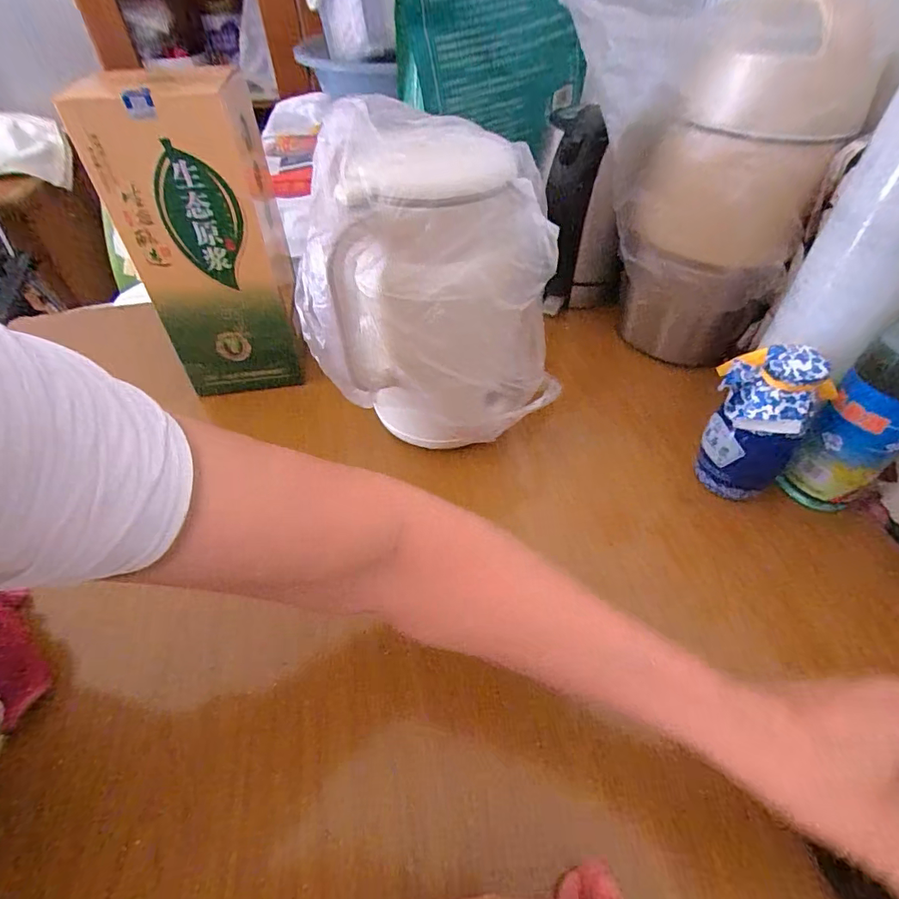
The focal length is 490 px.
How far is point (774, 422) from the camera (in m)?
0.38
